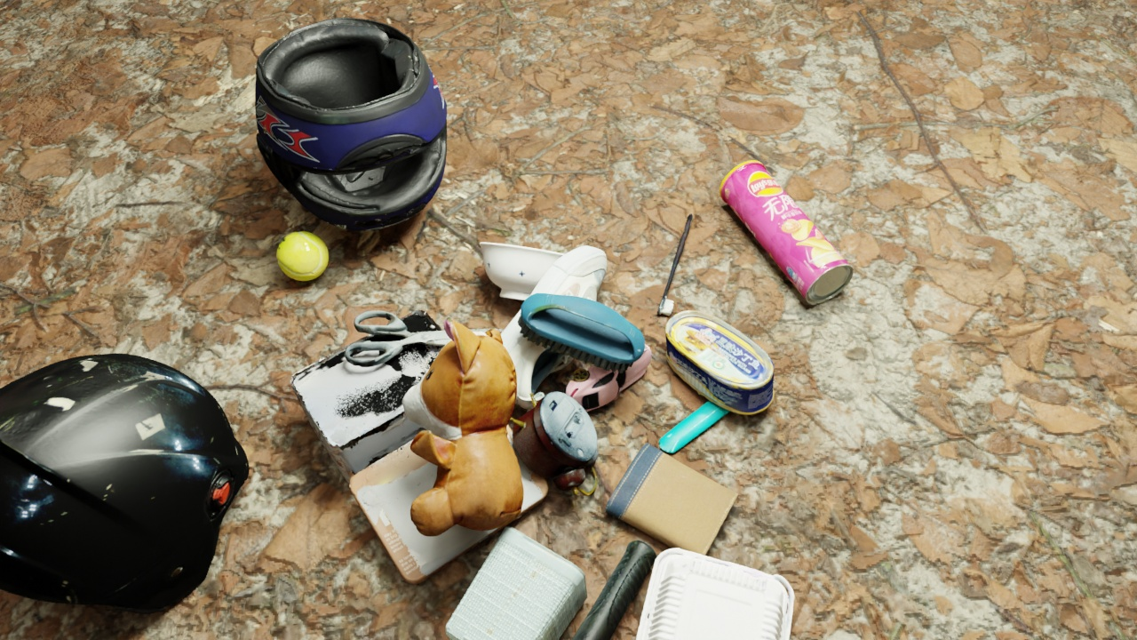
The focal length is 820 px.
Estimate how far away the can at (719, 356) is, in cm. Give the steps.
Edge pixels: (667, 321), (771, 401)
Real size parallel to the image plane: about 15.1 cm
Size in pixels = sqrt((771 - 667)^2 + (401 - 321)^2) = 131 px
Distance from the camera = focal length * real size / size in pixels = 820 * 15.1 / 131 = 94.5 cm
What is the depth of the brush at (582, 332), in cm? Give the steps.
Edge pixels: (520, 307), (643, 350)
Real size parallel to the image plane: about 14.2 cm
Size in pixels = sqrt((643 - 520)^2 + (350 - 307)^2) = 130 px
Distance from the camera = focal length * real size / size in pixels = 820 * 14.2 / 130 = 89.6 cm
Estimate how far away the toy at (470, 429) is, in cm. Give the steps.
Edge pixels: (455, 322), (466, 528)
Real size parallel to the image plane: about 20.0 cm
Size in pixels = sqrt((466 - 455)^2 + (528 - 322)^2) = 206 px
Distance from the camera = focal length * real size / size in pixels = 820 * 20.0 / 206 = 79.6 cm
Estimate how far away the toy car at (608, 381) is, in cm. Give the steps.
Edge pixels: (565, 392), (651, 360)
Real size parallel to the image plane: about 10.6 cm
Size in pixels = sqrt((651 - 565)^2 + (392 - 360)^2) = 92 px
Distance from the camera = focal length * real size / size in pixels = 820 * 10.6 / 92 = 94.5 cm
